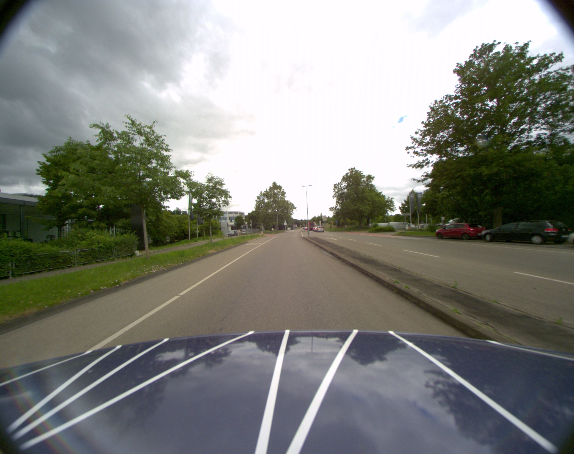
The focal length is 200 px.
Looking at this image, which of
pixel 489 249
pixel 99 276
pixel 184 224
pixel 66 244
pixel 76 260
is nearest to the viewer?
pixel 99 276

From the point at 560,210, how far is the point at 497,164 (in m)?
11.7

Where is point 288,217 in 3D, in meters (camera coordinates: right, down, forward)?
(0.27, -3.69, 65.49)

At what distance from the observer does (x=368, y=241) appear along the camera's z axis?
21.4m

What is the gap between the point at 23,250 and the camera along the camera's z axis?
9.10m

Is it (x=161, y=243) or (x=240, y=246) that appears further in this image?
(x=161, y=243)

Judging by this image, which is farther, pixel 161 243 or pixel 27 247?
pixel 161 243

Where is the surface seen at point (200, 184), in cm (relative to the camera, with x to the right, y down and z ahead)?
(-772, -397, 1784)

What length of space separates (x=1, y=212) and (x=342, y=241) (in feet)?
115

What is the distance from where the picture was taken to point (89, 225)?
17.3 m

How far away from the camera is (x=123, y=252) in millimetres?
14410

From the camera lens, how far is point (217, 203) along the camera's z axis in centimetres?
1716

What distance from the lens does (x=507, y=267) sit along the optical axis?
297 inches

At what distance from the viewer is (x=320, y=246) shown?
55.0 feet

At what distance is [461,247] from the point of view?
13.9 meters

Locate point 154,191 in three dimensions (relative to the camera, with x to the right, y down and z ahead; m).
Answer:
(-5.91, -1.66, 8.90)

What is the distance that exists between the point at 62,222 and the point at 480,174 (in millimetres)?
36101

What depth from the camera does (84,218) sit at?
17602 millimetres

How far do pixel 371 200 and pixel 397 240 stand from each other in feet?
99.3

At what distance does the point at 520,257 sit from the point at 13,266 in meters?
22.4

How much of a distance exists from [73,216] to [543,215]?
42.6m

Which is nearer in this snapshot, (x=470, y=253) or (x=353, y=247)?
(x=470, y=253)

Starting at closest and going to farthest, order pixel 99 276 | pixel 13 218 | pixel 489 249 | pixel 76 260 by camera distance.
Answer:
1. pixel 99 276
2. pixel 76 260
3. pixel 489 249
4. pixel 13 218
